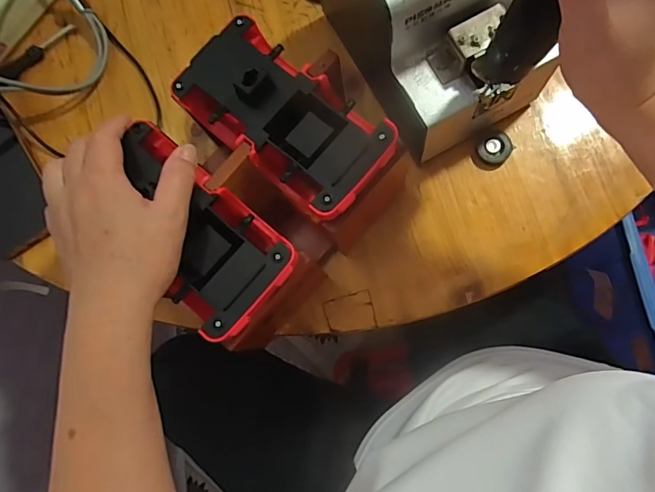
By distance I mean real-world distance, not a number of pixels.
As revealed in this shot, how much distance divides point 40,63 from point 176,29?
0.437 feet

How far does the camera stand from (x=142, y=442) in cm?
27.4

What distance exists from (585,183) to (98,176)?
14.92 inches

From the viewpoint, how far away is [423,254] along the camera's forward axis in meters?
0.39

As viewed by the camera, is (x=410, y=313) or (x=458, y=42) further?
(x=410, y=313)

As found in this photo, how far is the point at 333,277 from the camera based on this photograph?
1.300 ft

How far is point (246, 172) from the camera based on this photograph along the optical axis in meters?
0.36

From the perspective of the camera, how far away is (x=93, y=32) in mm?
466

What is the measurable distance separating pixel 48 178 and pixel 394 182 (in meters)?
0.26

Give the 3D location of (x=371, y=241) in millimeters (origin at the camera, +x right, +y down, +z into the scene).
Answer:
(40, -4, 399)

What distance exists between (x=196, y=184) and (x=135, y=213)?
0.05m

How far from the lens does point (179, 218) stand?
29.1cm

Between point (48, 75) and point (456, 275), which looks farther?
point (48, 75)

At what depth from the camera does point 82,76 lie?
459 mm

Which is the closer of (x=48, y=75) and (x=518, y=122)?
(x=518, y=122)

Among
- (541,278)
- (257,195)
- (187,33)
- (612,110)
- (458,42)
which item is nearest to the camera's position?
(612,110)

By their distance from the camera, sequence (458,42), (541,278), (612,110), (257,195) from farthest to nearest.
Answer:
(541,278)
(257,195)
(458,42)
(612,110)

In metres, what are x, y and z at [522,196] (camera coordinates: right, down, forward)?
(0.174, -0.044, 0.389)

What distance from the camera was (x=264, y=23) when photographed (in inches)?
17.73

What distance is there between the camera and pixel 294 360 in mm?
1117

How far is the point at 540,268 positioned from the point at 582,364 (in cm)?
9.1

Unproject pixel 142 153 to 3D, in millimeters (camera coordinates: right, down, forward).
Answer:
(-123, -62, 320)

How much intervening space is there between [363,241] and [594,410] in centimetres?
23.7
